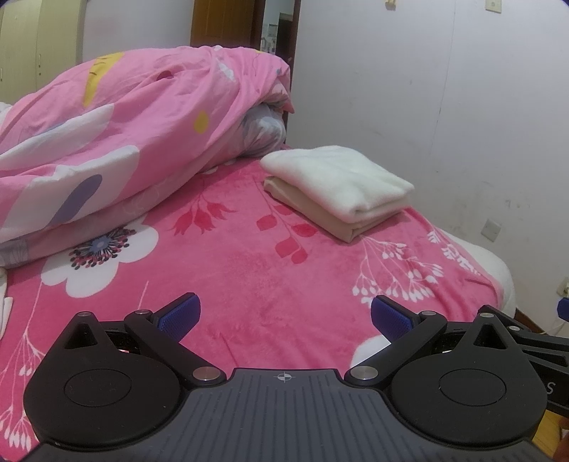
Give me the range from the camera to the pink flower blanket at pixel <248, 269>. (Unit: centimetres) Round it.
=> Roughly 40 cm.
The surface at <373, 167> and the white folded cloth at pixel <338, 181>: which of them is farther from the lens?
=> The surface at <373, 167>, by depth.
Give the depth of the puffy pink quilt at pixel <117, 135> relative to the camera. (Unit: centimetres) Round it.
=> The puffy pink quilt at pixel <117, 135> sits about 39 cm away.
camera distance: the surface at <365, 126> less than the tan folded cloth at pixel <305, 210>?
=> no
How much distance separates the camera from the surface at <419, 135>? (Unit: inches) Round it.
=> Close to 46 in.
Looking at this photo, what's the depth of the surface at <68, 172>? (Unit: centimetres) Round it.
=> Its depth is about 29 cm.
